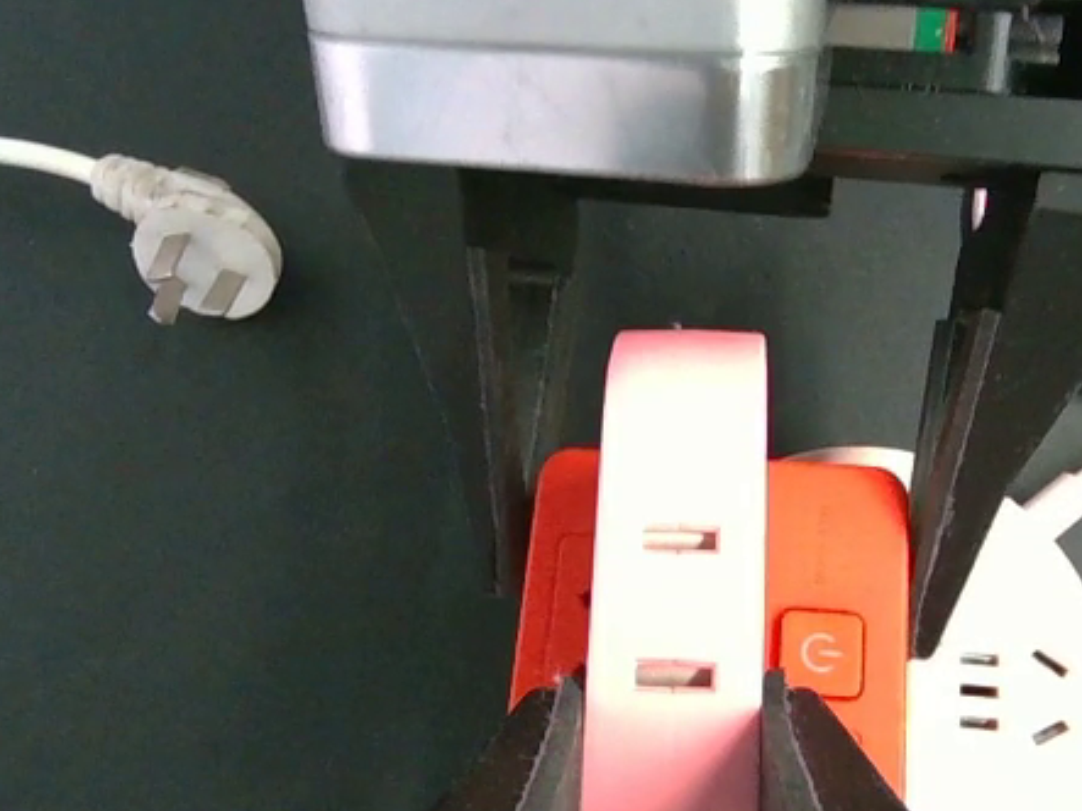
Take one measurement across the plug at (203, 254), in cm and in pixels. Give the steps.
Physical size ~ 4.6 cm
Edge pixels: (161, 167), (234, 319)
Apparent size = sqrt((234 - 161)**2 + (319 - 167)**2) = 169 px
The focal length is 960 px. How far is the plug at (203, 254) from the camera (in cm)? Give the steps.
Distance from the camera = focal length * physical size / apparent size = 960 * 4.6 / 169 = 26.1 cm
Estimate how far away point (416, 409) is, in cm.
24.9
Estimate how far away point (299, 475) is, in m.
0.245
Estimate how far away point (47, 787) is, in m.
0.226
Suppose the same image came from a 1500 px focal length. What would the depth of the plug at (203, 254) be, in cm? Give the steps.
Distance from the camera = focal length * physical size / apparent size = 1500 * 4.6 / 169 = 40.8 cm
